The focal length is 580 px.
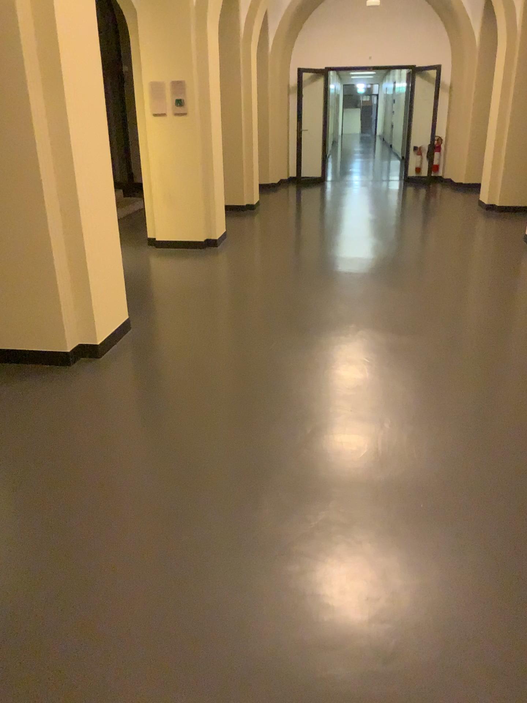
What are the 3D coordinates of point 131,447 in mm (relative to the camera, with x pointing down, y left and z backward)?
(468, 589, -2621)

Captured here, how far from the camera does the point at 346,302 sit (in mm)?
4551

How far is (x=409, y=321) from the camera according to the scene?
4.15 m

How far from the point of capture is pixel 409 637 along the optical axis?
1671mm

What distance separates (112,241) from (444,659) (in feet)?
9.86

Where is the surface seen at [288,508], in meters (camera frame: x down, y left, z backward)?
(0.63, -0.10, -2.22)

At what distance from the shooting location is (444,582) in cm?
186

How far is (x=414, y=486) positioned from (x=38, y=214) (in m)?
2.41

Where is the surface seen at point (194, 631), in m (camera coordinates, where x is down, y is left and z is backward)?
(0.84, 0.20, -1.69)

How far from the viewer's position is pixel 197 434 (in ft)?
8.95

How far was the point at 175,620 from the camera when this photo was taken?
1.73 m

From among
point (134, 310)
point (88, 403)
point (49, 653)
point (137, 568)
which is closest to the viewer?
point (49, 653)

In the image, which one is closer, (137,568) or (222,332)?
(137,568)

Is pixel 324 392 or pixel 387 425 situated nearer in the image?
pixel 387 425

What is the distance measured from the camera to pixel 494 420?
2818 millimetres

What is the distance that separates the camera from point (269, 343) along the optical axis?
3.78 m

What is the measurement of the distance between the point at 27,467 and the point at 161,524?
74 cm

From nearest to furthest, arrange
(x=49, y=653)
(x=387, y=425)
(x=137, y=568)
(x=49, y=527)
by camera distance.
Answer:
(x=49, y=653)
(x=137, y=568)
(x=49, y=527)
(x=387, y=425)

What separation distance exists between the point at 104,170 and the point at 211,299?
1405 mm

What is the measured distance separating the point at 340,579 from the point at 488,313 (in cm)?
295

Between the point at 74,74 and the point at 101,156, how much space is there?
1.65 ft

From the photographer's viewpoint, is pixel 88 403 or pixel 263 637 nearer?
pixel 263 637

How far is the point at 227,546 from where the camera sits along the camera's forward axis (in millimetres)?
2025
